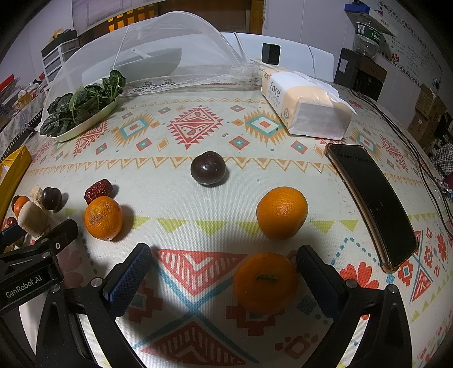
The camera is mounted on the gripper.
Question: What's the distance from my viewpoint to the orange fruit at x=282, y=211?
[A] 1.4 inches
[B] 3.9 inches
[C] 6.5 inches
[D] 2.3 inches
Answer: B

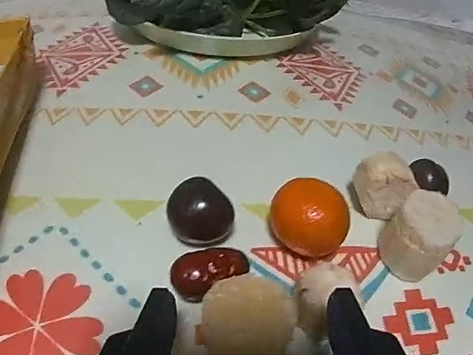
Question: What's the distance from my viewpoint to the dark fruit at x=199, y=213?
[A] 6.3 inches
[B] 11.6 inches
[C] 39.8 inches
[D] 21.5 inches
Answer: A

